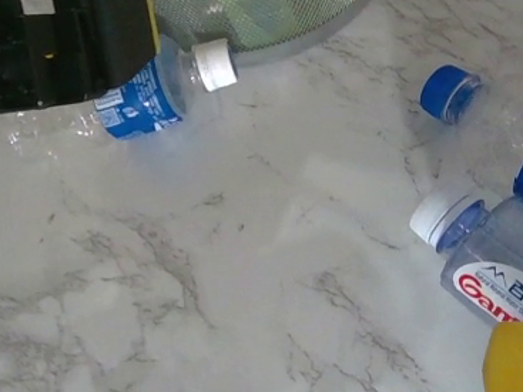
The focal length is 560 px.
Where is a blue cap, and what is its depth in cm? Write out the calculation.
Position in the image: (452, 86)
Opposite edges: (432, 116), (462, 69)
Apparent size = √((462 - 432)² + (116 - 69)²) = 56 px
True size ≈ 3.0 cm
Distance from the camera = focal length · true size / apparent size = 560 · 3.0 / 56 = 30.0 cm
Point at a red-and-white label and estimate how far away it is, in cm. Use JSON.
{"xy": [502, 291], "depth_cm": 23.2}
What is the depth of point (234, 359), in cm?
29.8
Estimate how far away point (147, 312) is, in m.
0.33
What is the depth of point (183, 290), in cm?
32.7
